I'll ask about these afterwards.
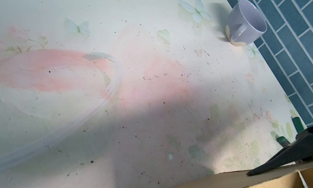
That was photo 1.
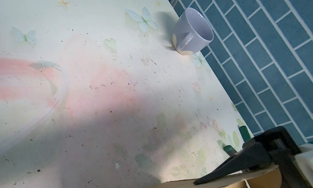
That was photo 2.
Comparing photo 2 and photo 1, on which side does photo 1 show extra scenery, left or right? left
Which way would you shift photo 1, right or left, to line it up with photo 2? left
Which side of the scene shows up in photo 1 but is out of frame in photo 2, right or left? left
